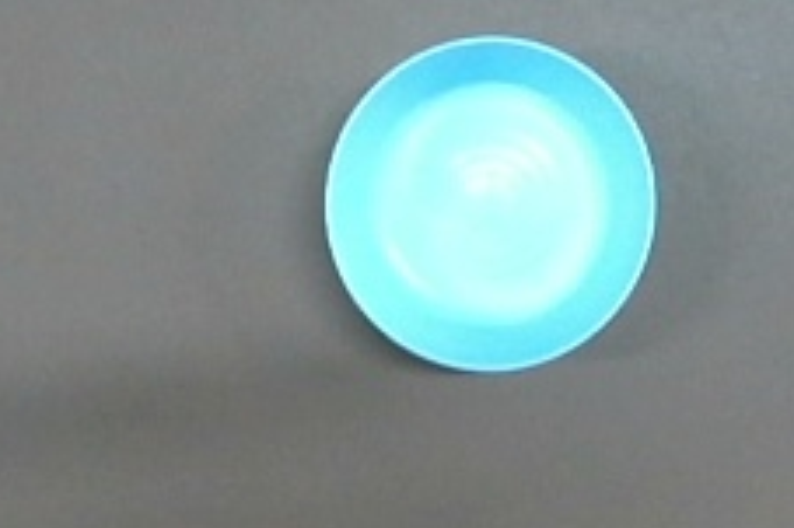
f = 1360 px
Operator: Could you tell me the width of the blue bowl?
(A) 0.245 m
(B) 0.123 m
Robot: (B) 0.123 m
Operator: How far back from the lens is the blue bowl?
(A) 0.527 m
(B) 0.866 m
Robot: (A) 0.527 m
